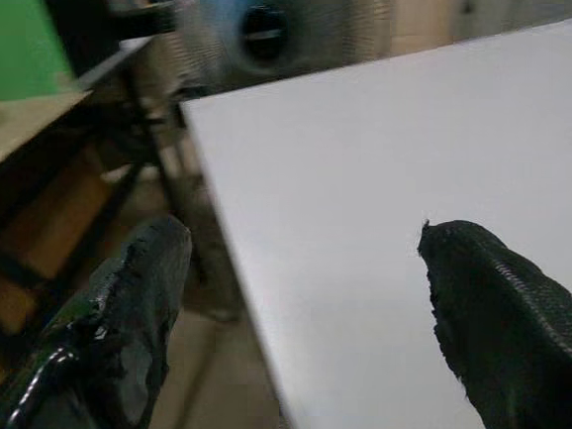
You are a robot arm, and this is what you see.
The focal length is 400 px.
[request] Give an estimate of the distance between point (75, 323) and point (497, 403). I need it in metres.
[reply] 0.07 metres
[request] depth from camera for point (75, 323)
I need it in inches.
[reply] 2 inches
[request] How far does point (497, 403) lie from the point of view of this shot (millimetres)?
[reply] 72 millimetres
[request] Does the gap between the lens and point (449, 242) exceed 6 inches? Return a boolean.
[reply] False
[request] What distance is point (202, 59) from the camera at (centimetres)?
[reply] 77 centimetres
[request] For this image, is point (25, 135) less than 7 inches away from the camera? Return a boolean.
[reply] False
